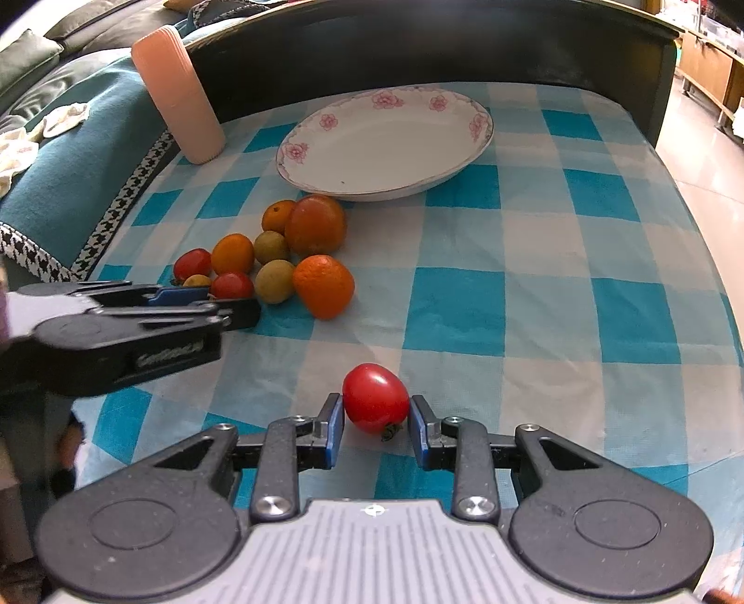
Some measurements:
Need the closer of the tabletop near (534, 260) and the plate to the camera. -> tabletop
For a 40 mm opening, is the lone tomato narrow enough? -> yes
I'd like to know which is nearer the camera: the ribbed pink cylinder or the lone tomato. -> lone tomato
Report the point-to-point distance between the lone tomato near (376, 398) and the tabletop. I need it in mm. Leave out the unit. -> 138
